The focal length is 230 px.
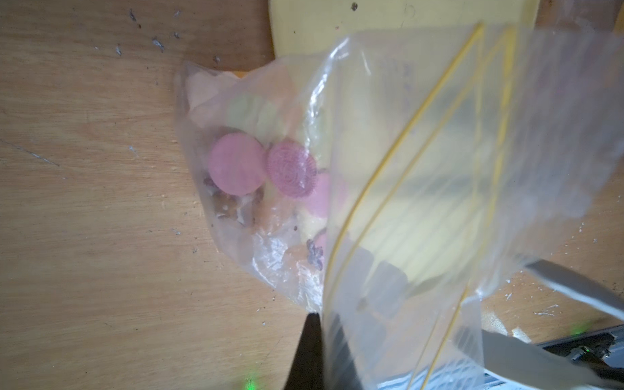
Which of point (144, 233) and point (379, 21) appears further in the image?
point (144, 233)

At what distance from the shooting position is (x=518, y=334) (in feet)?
1.295

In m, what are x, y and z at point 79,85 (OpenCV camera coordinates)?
(-0.154, -0.068, 0.156)

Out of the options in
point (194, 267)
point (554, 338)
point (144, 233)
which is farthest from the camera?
point (554, 338)

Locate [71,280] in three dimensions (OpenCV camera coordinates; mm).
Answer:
(-204, 68, 200)

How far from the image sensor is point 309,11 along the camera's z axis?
16.4cm

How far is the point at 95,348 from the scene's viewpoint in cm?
22.8

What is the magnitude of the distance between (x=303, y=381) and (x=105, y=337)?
0.269 m

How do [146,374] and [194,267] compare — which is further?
[146,374]

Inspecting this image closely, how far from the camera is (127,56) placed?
155 millimetres

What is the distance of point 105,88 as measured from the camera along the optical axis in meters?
0.159

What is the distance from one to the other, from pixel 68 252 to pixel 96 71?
0.454ft

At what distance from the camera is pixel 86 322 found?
0.710 ft

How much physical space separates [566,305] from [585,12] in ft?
1.468

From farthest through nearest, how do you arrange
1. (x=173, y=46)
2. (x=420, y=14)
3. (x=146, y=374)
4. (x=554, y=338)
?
1. (x=554, y=338)
2. (x=146, y=374)
3. (x=420, y=14)
4. (x=173, y=46)

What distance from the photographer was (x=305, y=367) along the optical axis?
6.7cm

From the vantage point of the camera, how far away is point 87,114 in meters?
0.162

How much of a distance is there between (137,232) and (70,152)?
70mm

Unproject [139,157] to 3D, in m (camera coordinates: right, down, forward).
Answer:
(-0.131, -0.027, 0.178)

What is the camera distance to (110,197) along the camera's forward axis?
0.183 m

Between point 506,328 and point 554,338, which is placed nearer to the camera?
point 506,328

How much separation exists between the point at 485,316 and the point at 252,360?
35.7cm

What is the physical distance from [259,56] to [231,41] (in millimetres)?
21
